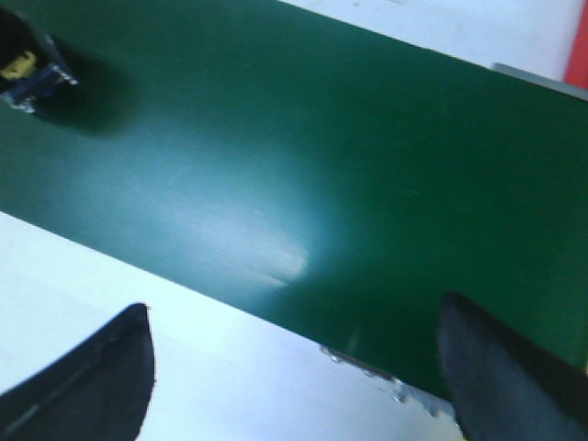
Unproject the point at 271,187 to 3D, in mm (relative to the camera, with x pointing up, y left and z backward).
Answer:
(11, 9, -215)

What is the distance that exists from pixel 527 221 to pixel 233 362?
0.178 metres

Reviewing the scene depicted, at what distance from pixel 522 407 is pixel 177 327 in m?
0.229

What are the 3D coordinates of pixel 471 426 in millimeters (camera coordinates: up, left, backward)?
(-46, -39, -98)

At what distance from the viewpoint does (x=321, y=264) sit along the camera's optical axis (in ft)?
0.686

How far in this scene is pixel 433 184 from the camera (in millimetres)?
213

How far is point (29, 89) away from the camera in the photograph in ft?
0.716

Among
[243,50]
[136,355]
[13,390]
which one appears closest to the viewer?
[13,390]

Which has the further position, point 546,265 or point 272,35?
point 272,35

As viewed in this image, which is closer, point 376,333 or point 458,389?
point 458,389

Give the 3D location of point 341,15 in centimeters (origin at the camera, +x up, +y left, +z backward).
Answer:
(12.9, -3.3, -30.1)

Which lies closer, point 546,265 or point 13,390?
point 13,390

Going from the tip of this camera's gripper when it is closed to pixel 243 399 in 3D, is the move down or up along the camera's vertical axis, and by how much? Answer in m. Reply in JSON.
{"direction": "down", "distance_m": 0.079}

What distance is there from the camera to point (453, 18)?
0.300 m

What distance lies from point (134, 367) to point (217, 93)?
0.155 meters

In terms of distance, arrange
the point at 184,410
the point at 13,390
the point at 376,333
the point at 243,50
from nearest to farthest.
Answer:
the point at 13,390 → the point at 376,333 → the point at 243,50 → the point at 184,410

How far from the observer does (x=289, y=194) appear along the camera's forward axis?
0.215 metres

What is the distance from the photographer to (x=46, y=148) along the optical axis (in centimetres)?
22.3

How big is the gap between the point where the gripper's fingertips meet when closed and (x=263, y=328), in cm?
16.4

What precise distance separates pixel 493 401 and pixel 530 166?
155 mm

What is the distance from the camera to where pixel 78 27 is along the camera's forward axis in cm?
23.3

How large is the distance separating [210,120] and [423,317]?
0.136m

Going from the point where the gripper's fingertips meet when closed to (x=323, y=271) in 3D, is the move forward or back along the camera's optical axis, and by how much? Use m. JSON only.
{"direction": "forward", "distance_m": 0.092}

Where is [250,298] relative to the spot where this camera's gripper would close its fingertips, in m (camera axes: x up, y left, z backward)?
(-0.009, 0.022, -0.091)

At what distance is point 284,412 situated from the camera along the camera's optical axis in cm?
26.5

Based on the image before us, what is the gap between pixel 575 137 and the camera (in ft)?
0.700

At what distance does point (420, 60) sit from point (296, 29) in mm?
63
